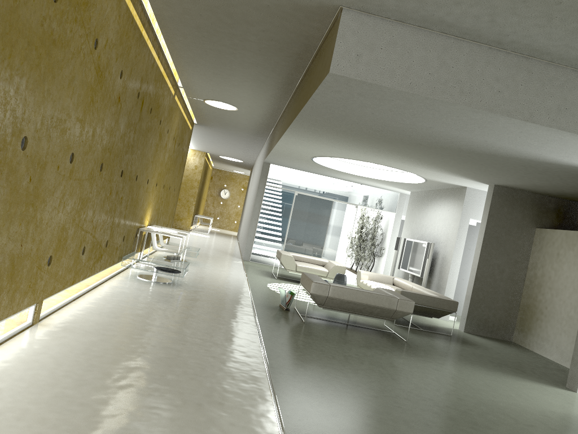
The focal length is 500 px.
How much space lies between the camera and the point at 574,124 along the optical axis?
482 cm

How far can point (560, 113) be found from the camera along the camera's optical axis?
4.80 meters

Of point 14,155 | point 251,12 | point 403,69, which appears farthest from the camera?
point 251,12

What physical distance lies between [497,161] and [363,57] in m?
3.26

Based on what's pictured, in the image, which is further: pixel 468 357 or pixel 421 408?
pixel 468 357

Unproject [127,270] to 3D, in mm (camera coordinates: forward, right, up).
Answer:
(7909, -2546, -852)

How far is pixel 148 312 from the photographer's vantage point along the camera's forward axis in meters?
5.53

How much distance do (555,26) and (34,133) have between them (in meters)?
4.07

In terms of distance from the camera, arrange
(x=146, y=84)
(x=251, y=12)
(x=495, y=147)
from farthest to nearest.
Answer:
(x=146, y=84)
(x=495, y=147)
(x=251, y=12)

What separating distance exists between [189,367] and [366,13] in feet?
11.3

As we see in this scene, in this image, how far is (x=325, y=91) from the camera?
519 centimetres

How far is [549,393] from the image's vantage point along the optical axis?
573cm

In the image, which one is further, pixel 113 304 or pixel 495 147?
pixel 495 147

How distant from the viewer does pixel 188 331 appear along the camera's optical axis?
5079 millimetres

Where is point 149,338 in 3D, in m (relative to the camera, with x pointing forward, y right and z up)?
(4.56, -1.27, -1.10)

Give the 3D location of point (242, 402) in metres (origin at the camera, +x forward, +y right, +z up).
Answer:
(3.51, -0.33, -1.30)

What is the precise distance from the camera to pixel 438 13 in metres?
4.26

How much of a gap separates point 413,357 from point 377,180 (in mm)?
6735

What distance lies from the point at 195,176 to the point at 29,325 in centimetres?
1644

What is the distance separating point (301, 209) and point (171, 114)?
5261 millimetres

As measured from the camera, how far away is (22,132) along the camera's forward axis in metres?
3.24

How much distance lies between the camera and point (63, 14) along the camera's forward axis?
11.4 ft
